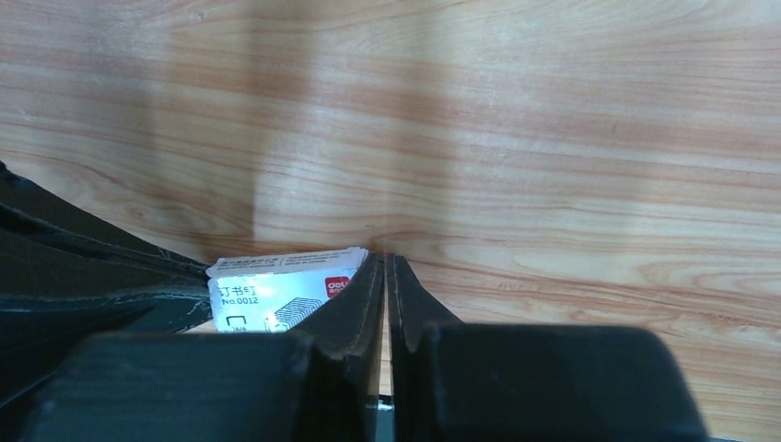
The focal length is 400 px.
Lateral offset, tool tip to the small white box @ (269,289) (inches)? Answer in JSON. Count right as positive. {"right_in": -1.4}
